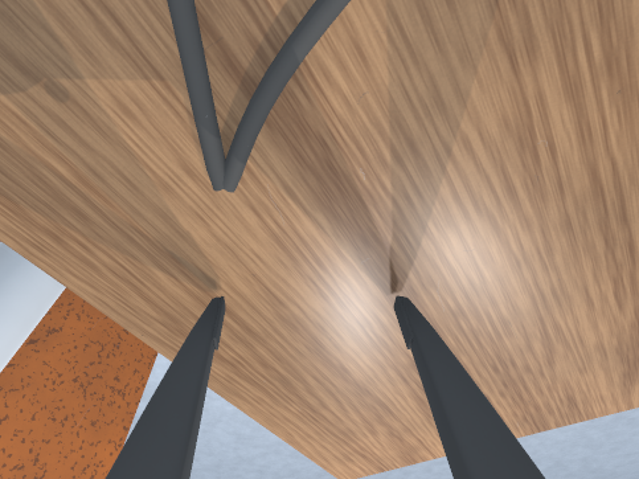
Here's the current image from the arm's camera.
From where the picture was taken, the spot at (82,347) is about 45.9cm away.
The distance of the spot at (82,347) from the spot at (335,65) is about 53.4cm.
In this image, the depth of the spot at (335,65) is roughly 9.7cm.
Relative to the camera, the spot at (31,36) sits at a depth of 8.5cm.
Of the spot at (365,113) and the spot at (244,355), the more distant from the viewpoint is the spot at (244,355).
